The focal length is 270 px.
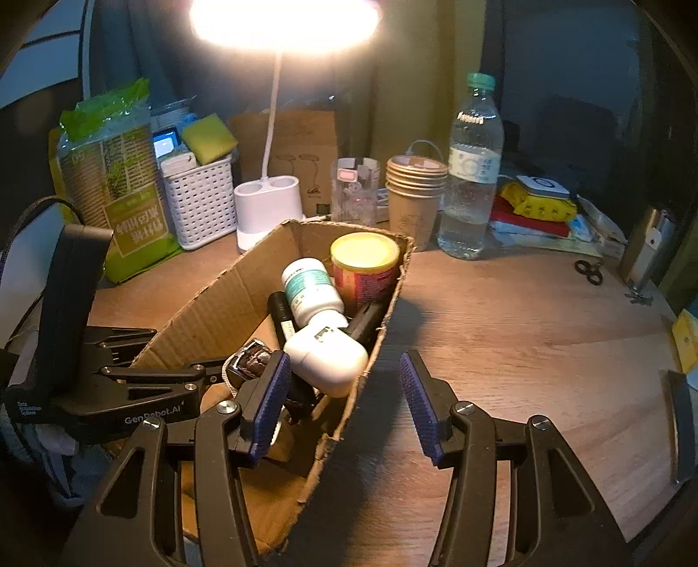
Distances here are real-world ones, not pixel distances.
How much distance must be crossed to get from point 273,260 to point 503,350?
234 mm

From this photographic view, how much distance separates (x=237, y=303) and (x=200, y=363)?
0.222 ft

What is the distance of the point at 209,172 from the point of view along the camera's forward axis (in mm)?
302

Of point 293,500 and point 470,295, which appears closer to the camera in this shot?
point 293,500

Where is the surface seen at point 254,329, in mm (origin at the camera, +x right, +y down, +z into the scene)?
(-83, 40, 235)

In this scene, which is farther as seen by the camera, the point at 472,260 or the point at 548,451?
the point at 472,260

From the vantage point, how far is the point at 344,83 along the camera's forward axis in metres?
0.35

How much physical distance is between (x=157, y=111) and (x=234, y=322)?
0.49 meters

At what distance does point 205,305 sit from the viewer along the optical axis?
0.593 ft

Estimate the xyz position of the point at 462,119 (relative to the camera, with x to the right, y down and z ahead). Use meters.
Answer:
(0.128, -0.182, 0.233)

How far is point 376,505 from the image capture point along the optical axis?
12.7cm

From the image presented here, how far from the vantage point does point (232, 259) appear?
0.33m

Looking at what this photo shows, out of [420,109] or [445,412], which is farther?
[420,109]

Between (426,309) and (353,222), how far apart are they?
14.4 centimetres

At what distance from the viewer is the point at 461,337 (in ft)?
0.76

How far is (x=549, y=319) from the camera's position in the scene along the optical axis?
0.24 m

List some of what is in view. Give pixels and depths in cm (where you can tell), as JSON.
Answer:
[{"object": "white pill bottle", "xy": [312, 288], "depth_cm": 21.4}, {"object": "yellow-lidded can", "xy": [366, 265], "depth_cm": 20.3}, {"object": "cardboard box", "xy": [218, 301], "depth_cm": 19.2}, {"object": "white oval case", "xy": [326, 358], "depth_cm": 14.4}, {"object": "green packet", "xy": [114, 188]}]

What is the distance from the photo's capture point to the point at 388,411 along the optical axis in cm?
18.1
